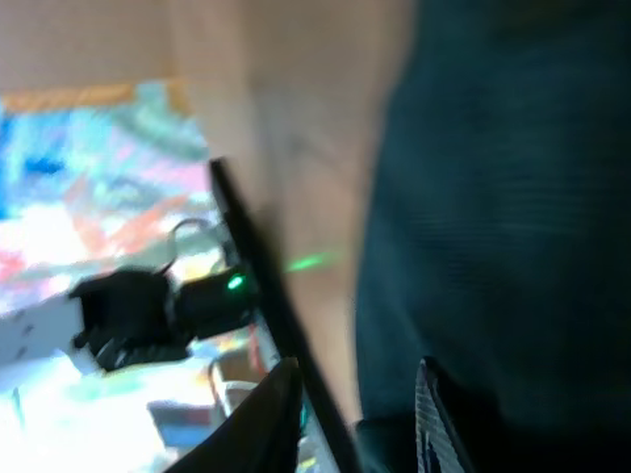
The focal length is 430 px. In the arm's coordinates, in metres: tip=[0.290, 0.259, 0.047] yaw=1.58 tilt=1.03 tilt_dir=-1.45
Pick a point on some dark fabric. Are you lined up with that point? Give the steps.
Dark fabric: at (572, 260)
Where the gripper would land if it went straight down: (545, 300)
Error right in the picture ≈ 0.011 m
Error up in the picture ≈ 0.025 m
Picture right, in the arm's axes = (cos(yaw), sin(yaw)) = (cos(1.58), sin(1.58)) = (-0.009, 1.000)
Picture up, in the arm's axes = (-sin(yaw), cos(yaw)) = (-1.000, -0.009)
Move = error right · picture right + error up · picture up = 0.011 · (-0.009, 1.000) + 0.025 · (-1.000, -0.009) = (-0.025, 0.011) m
Target = tip + move = (0.290, 0.259) + (-0.025, 0.011) = (0.265, 0.270) m
Length of the move = √((-0.025)² + 0.011²) = 0.027 m
Lined up (within 0.02 m)? 0.027 ≥ 0.02, so no
